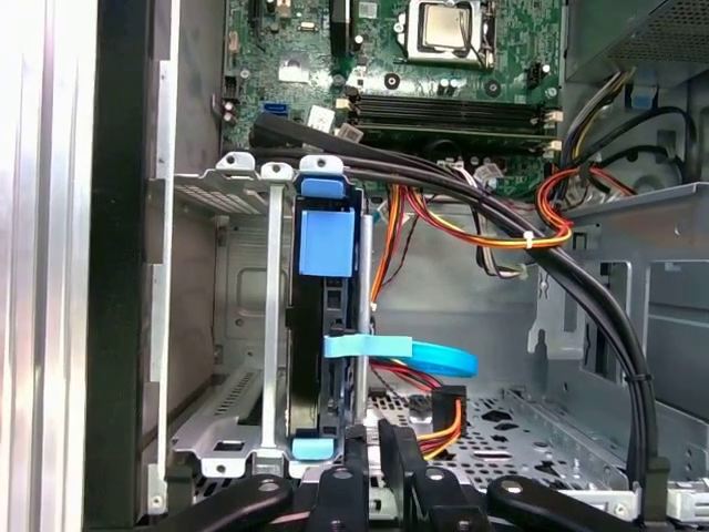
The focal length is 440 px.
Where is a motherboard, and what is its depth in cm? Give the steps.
Pixel: (434, 80)
Opposite edges: (223, 98), (558, 98)
Apparent size = 558 - 223 = 335 px
Real size: about 24.4 cm
Depth = focal length * real size / apparent size = 440 * 24.4 / 335 = 32.0 cm
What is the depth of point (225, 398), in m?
0.247
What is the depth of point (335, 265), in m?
0.176
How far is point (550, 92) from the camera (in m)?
0.322
